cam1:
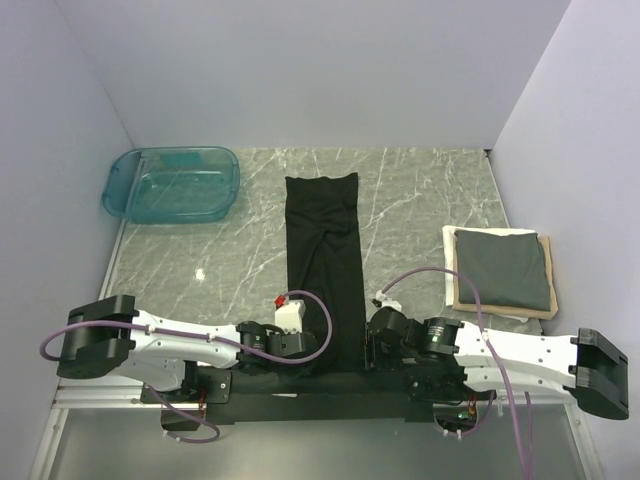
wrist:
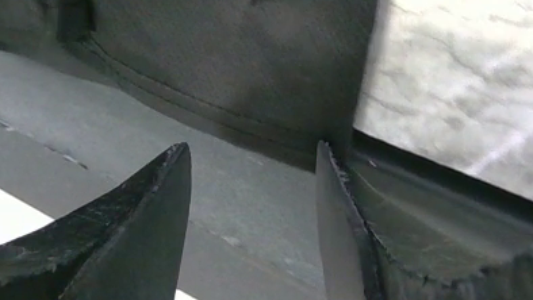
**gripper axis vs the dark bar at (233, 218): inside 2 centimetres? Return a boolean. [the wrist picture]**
False

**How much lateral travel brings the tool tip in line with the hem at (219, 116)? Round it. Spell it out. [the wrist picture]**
One centimetre to the left.

